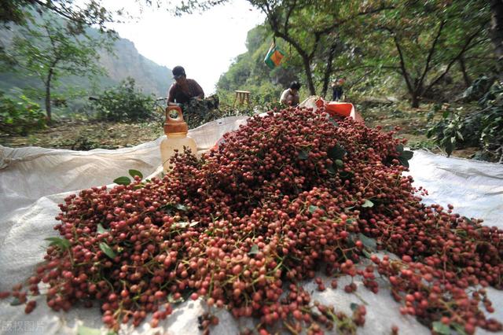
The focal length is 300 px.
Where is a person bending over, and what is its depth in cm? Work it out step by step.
Pixel: (191, 99)
Edge pixels: (172, 71), (208, 121)
Size in pixels = √((208 - 172)² + (121 - 71)²) = 62 px
True size ≈ 104.0 cm
Distance from the camera = focal length × true size / size in pixels = 300 × 104.0 / 62 = 503.2 cm
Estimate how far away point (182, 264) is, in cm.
172.7
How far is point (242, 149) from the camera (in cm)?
204.1
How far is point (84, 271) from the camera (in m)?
1.703
